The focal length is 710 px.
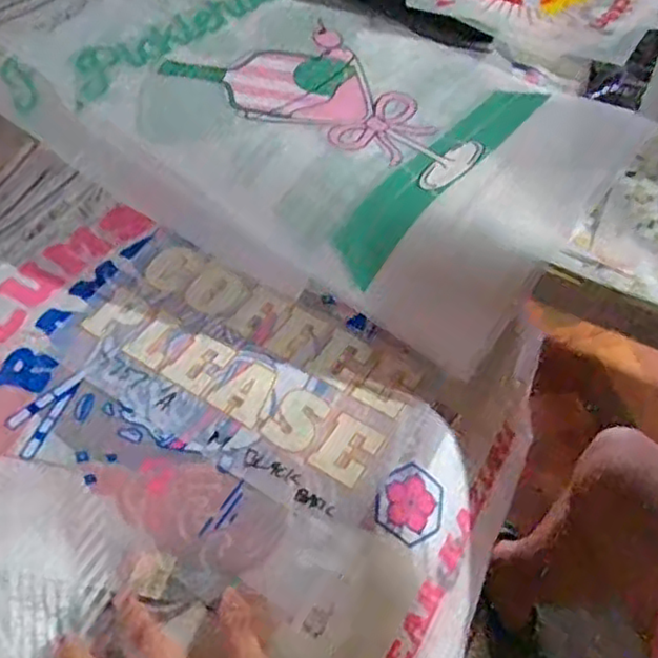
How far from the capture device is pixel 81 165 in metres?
0.66

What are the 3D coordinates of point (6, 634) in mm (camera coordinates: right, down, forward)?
(-206, 195, 507)

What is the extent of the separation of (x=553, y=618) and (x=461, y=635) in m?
0.55

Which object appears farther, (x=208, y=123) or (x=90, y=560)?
(x=208, y=123)

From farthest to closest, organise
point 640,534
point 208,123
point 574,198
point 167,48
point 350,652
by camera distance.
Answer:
point 640,534
point 167,48
point 208,123
point 574,198
point 350,652

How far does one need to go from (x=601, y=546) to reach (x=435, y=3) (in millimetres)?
771

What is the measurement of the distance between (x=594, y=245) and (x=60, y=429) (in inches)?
17.38

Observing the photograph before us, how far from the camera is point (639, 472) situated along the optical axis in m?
0.70

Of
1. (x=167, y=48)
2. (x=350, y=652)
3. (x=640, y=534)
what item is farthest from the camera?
(x=640, y=534)

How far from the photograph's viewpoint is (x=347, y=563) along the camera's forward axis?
19.94 inches

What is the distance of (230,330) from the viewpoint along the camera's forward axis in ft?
2.07

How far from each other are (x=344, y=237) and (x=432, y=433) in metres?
0.17

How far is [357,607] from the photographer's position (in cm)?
49.9

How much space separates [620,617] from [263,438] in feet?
2.39

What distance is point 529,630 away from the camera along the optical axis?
3.455ft

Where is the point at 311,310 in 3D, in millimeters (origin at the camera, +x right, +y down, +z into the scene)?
(-14, -18, 636)

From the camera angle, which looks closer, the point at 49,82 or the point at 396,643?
the point at 396,643

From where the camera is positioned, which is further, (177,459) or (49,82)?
(49,82)

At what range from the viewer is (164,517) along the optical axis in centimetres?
54.2

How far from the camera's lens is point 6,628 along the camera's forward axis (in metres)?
0.51

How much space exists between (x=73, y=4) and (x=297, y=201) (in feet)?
1.24

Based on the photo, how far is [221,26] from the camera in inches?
28.91

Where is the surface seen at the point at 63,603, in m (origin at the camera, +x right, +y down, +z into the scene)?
(-0.174, 0.181, 0.516)
